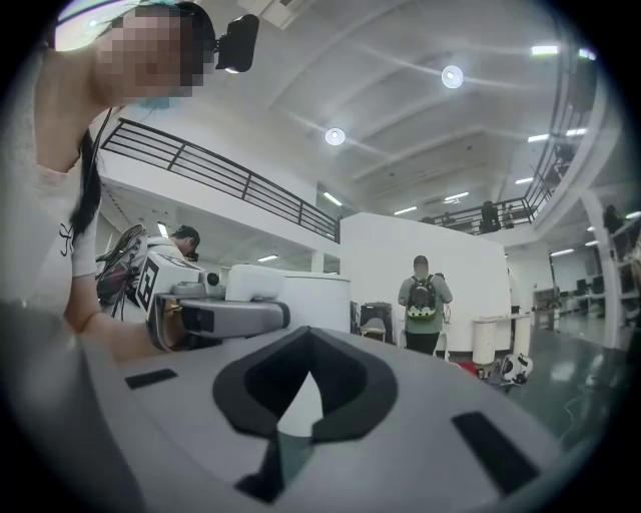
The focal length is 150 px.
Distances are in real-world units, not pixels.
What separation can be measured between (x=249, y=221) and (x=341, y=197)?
3.809 meters

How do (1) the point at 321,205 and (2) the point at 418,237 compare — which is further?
(1) the point at 321,205

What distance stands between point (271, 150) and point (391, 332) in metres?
5.336

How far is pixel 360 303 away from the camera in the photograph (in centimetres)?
356.2

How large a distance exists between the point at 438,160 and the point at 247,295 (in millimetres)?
6286

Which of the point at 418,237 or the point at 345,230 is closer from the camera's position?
the point at 418,237

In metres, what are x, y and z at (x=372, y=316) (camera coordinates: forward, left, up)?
(2.780, -1.051, -1.198)

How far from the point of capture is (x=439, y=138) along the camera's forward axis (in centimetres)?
317.2

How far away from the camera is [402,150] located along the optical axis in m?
3.833

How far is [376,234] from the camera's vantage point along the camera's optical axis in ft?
12.312

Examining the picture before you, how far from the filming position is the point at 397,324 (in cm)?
285.4

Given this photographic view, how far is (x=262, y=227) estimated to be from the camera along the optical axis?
2.945 meters

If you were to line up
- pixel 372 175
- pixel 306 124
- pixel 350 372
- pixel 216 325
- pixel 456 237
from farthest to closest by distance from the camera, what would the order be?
pixel 372 175 → pixel 306 124 → pixel 456 237 → pixel 216 325 → pixel 350 372

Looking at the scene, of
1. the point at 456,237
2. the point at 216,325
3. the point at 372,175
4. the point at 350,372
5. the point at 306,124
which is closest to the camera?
the point at 350,372

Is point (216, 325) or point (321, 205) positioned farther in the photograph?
point (321, 205)

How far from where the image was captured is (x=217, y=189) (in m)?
2.387

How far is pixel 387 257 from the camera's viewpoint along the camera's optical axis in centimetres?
342.1

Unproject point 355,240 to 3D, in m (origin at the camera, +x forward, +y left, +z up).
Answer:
(4.124, -1.006, 0.406)

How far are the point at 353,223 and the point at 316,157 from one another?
2.408 m

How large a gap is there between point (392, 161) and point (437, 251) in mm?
3333

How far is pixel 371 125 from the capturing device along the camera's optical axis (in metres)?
3.323

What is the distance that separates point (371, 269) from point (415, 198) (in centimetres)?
395.5

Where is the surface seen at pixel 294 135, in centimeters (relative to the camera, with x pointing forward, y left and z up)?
(367.5, 69.1, 346.8)
